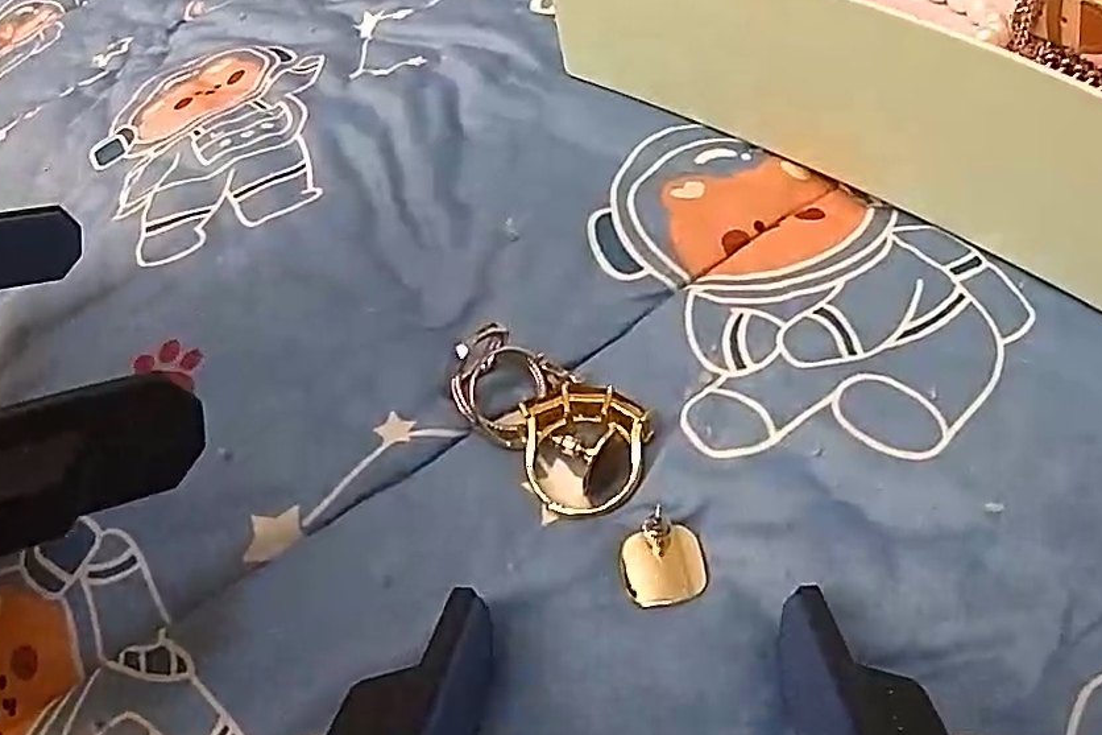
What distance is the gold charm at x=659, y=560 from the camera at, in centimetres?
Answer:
That's 12.7 centimetres.
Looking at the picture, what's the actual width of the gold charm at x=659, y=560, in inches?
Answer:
The gold charm at x=659, y=560: about 0.6 inches.
